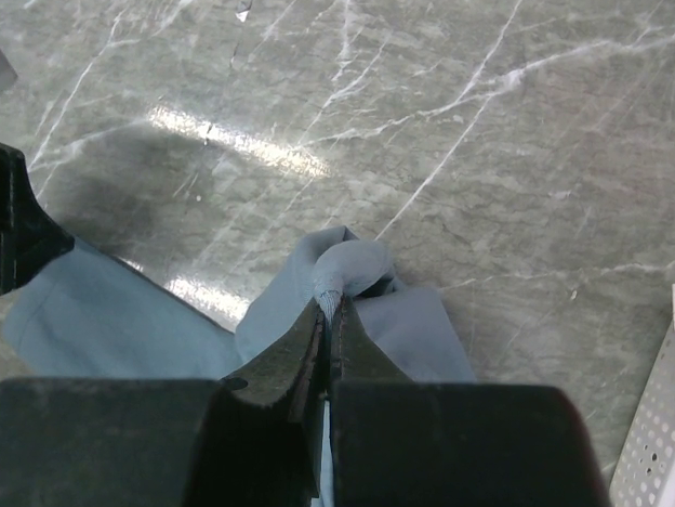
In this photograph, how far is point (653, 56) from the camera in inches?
13.06

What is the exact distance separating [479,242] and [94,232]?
13.25 inches

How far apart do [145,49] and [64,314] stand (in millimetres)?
243

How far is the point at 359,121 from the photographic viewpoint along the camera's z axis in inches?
14.00

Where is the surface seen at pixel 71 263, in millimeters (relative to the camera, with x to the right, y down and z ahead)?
(-235, 9, 379)

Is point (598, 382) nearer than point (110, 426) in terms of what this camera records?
No

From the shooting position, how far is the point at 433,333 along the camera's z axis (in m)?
0.30

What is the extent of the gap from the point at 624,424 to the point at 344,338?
0.36 meters

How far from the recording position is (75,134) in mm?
379

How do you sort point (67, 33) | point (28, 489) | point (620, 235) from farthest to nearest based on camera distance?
point (67, 33), point (620, 235), point (28, 489)

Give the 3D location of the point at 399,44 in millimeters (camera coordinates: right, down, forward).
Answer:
(52, -173, 350)

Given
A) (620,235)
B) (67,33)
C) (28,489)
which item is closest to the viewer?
(28,489)

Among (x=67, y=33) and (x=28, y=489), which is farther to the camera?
(x=67, y=33)

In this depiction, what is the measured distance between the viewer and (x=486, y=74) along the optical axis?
13.55 inches

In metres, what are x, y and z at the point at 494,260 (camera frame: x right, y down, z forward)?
(0.131, 0.006, 0.351)

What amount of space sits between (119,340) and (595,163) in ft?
1.41

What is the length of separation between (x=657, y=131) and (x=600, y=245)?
101 mm

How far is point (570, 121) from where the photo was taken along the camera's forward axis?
34.0cm

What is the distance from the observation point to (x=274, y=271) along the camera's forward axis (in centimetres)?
36.8

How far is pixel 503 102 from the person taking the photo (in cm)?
34.4

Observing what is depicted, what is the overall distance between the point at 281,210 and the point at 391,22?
181 millimetres

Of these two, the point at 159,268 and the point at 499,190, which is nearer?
the point at 499,190

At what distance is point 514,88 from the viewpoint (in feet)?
1.12
